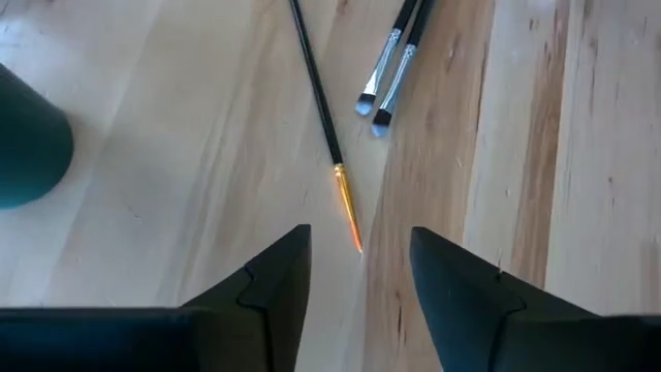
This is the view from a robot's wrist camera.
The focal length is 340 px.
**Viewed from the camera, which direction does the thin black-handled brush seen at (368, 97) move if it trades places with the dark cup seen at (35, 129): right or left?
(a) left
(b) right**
(a)

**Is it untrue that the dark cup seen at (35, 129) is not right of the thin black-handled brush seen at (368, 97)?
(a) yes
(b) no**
(b)

